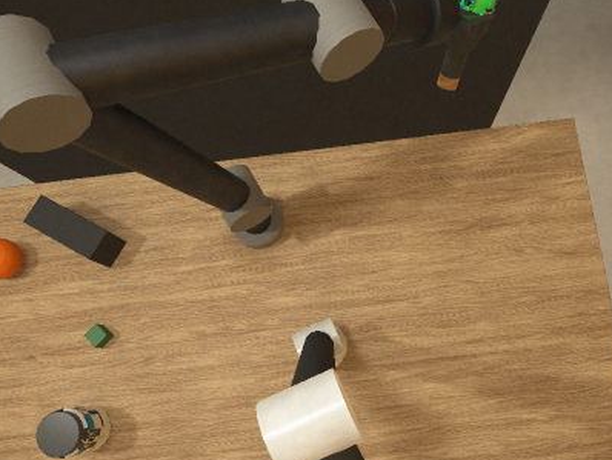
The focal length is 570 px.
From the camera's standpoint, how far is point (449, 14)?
689 mm

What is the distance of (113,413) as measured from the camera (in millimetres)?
1073

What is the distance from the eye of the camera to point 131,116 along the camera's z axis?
626mm

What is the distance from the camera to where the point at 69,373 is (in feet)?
3.615

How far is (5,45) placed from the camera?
1.615ft

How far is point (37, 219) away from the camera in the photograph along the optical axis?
1093mm

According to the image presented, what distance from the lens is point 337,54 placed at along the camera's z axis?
0.582 metres

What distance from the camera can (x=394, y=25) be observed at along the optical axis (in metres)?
0.636

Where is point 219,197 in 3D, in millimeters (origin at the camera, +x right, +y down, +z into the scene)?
(-124, -46, 850)

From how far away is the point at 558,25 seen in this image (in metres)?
2.087

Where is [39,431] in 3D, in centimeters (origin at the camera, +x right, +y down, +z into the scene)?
(-43.9, 33.5, 96.9)

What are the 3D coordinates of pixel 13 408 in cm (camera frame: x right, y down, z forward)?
(-54.3, 33.5, 109.8)
